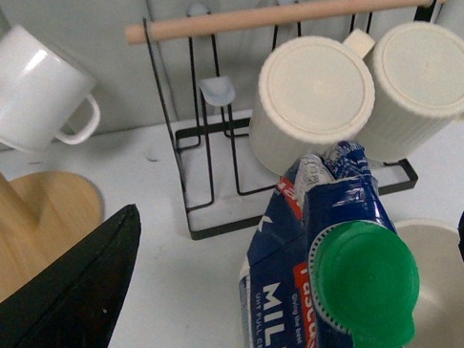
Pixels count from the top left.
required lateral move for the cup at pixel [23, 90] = Left.
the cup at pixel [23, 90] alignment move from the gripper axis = 0.16 metres left, then 0.03 metres down.
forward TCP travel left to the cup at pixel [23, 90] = 0.15 metres.
